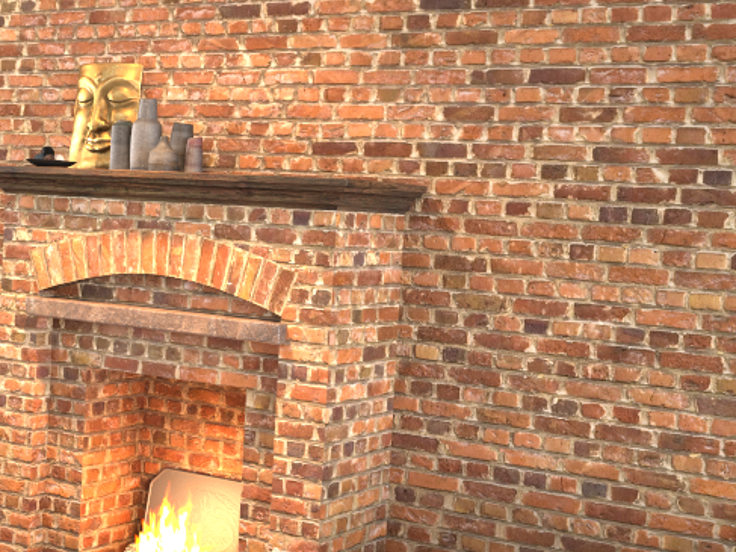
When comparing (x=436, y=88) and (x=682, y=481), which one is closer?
(x=682, y=481)

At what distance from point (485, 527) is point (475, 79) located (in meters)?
1.83

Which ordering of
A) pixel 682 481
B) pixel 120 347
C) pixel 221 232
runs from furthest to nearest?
pixel 120 347 > pixel 221 232 > pixel 682 481

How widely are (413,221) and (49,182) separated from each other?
64.8 inches

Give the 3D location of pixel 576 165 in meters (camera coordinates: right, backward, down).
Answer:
(0.82, -5.29, -0.43)

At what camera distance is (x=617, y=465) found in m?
5.22

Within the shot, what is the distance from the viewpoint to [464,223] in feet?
18.2

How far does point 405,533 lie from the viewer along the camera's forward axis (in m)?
5.70

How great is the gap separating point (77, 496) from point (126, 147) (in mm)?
1617

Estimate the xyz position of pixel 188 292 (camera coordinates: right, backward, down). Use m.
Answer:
(-0.77, -5.72, 0.07)

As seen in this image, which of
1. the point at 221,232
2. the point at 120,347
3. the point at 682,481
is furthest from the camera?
the point at 120,347

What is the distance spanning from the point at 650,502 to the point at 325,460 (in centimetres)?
126

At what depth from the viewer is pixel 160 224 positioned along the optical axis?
5662 mm

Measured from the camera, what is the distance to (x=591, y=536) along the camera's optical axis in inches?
208

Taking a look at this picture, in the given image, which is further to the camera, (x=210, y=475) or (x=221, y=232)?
(x=210, y=475)

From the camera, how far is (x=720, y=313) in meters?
5.02

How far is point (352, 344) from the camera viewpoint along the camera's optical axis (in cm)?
539

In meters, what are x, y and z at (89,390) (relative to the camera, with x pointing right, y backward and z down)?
(-1.26, -6.04, 0.52)

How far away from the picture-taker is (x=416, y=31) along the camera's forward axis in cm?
565

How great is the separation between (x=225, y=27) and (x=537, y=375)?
217cm

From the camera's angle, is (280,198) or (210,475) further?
(210,475)

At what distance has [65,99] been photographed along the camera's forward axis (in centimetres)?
666

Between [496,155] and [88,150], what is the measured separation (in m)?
2.15
